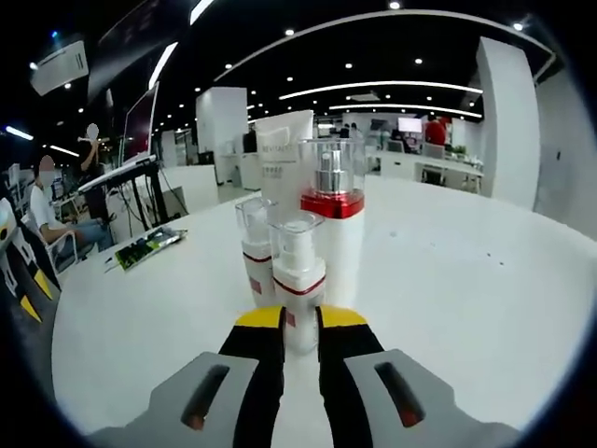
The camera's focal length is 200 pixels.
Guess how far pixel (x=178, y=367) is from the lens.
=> 0.114 m.
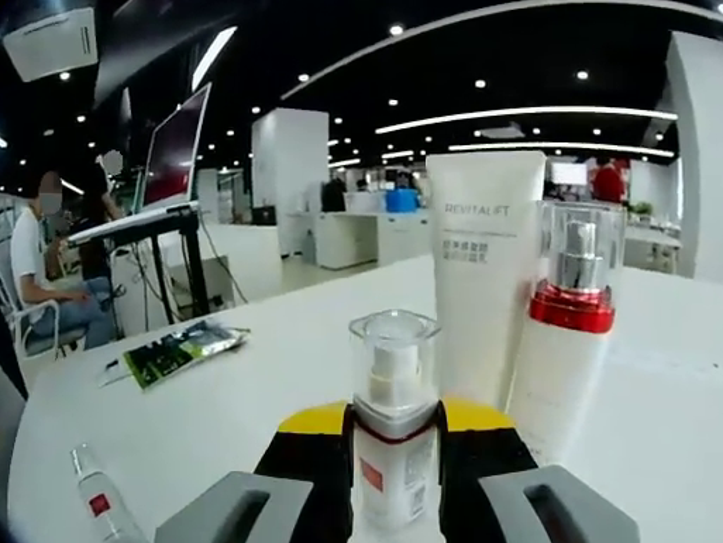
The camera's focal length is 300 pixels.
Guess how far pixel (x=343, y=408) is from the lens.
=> 0.098 m.
